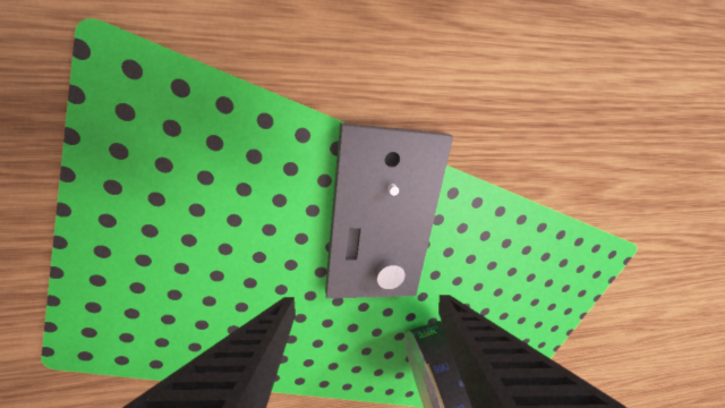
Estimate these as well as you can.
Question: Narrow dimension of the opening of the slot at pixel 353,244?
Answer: around 0.008 m

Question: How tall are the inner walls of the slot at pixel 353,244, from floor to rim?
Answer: around 0.005 m

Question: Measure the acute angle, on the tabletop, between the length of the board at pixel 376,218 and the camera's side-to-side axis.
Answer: around 83°

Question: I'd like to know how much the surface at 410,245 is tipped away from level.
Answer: around 0°

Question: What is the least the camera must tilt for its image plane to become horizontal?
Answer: around 26°

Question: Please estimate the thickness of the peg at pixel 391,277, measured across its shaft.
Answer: around 0.020 m

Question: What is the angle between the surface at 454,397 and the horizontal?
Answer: around 48°

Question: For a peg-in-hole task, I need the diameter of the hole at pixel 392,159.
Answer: around 0.010 m

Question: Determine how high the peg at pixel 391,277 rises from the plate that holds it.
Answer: around 0.008 m

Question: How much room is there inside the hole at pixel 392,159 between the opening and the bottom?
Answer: around 0.008 m

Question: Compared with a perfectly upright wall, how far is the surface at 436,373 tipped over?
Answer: around 22°

